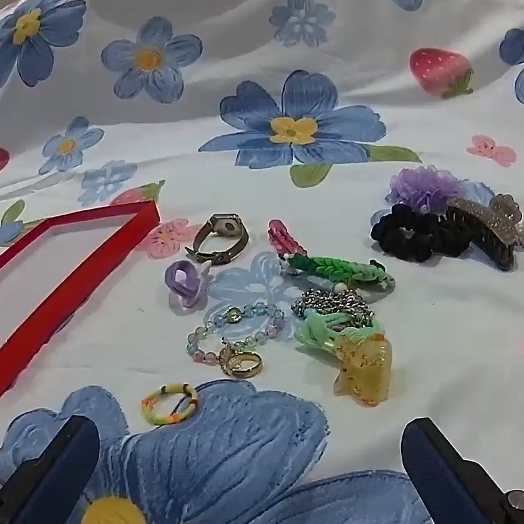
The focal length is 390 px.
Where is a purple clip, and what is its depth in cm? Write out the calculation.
Location: (189, 289)
Edges: (164, 280), (205, 287)
Apparent span = sqrt((205 - 164)**2 + (287 - 280)**2) = 42 px
Real span ~ 3.3 cm
Depth = focal length * real span / apparent span = 390 * 3.3 / 42 = 30.6 cm
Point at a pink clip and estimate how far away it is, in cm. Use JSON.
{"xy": [282, 241], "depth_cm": 34.1}
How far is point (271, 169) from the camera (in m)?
0.476
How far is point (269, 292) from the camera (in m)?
0.303
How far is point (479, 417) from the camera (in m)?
0.174
